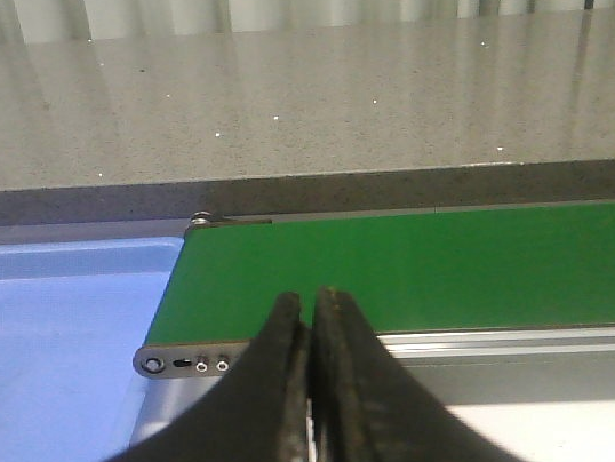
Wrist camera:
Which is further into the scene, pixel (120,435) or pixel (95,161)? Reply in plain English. Pixel (95,161) is more distant.
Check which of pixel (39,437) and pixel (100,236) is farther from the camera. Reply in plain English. Pixel (100,236) is further away.
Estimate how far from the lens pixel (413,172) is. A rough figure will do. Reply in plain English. Depth: 53 centimeters.
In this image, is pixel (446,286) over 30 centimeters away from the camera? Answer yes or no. Yes.
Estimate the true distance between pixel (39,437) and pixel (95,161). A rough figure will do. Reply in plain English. It's about 29 centimeters.
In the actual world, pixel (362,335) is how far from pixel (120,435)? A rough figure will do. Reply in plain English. About 33 centimeters, straight-line.
